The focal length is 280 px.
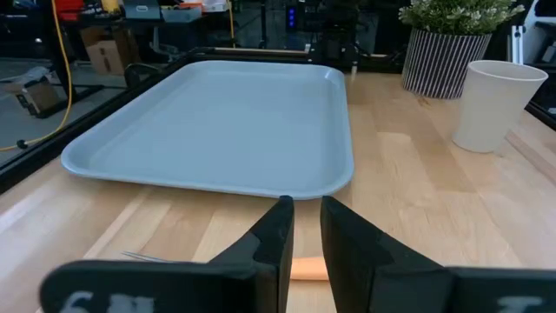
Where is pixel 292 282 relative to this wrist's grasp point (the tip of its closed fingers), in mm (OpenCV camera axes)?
(0, 84, 126)

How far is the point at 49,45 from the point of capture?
2.449 meters

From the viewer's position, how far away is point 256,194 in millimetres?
288

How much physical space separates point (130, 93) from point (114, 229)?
31.0 cm

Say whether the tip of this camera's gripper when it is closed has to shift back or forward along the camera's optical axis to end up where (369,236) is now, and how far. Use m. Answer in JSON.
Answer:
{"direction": "back", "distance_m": 0.038}

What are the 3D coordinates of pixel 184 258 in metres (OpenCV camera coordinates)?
(-0.086, 0.089, 0.251)

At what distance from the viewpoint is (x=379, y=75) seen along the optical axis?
679 millimetres

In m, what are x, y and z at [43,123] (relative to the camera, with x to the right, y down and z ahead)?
(-2.063, -0.319, 2.426)

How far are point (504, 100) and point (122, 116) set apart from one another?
518 millimetres

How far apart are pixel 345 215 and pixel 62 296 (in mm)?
68

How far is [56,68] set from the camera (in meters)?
2.581

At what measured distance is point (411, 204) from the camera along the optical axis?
31.5 centimetres

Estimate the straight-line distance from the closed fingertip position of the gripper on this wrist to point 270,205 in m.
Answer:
0.199

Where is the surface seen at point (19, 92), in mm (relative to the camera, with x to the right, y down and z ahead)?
(-2307, -592, 2462)

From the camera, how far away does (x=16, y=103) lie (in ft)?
9.111

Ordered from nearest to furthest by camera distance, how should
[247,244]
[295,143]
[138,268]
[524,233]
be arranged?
[138,268], [247,244], [524,233], [295,143]

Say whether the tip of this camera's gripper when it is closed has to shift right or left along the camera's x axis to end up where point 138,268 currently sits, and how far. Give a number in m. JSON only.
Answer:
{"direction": "left", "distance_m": 0.028}

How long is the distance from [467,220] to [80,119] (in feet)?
1.748

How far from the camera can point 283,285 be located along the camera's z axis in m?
0.070

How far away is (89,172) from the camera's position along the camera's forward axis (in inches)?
12.22

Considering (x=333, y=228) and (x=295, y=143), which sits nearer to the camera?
(x=333, y=228)

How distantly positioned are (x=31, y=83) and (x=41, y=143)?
295.1cm

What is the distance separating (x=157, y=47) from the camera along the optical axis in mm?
2984

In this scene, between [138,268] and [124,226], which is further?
[124,226]

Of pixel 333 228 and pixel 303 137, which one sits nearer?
pixel 333 228

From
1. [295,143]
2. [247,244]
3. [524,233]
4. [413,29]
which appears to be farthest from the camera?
[413,29]

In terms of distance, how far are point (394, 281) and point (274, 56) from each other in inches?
30.10
